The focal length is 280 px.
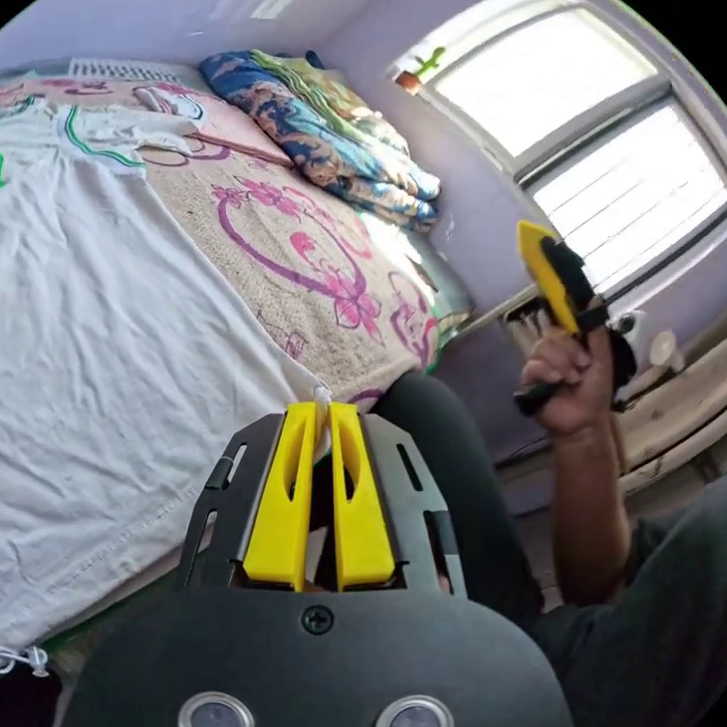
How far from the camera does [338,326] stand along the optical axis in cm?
47.3

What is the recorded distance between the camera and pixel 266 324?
348 millimetres

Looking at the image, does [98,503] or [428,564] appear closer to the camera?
[428,564]

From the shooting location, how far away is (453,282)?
1477 millimetres

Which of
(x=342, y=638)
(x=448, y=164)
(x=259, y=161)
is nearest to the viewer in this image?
(x=342, y=638)

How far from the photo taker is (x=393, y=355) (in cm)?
59.7

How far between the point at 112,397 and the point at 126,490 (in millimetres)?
76

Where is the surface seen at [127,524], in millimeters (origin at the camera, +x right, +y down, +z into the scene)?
(-169, 112, 132)

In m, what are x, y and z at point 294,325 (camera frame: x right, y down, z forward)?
(-0.097, -0.056, 0.390)

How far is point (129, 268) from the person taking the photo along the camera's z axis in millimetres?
229

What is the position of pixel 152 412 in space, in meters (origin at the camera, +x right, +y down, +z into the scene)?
(-0.173, 0.036, 0.186)

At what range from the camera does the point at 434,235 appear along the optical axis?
63.32 inches

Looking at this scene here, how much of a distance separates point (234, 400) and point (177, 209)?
321 mm

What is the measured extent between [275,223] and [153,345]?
1.283ft

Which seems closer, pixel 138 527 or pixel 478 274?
pixel 138 527

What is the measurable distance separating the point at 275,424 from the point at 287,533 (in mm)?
46

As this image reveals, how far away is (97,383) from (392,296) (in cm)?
67.7

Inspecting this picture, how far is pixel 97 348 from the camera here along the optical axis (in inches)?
6.72

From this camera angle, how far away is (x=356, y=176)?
2.922 feet

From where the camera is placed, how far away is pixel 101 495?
12.6 centimetres

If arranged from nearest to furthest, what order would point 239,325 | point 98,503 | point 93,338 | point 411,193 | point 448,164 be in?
point 98,503 → point 93,338 → point 239,325 → point 411,193 → point 448,164

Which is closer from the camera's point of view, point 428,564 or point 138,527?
point 428,564

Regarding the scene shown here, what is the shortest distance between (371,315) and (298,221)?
27.2 cm
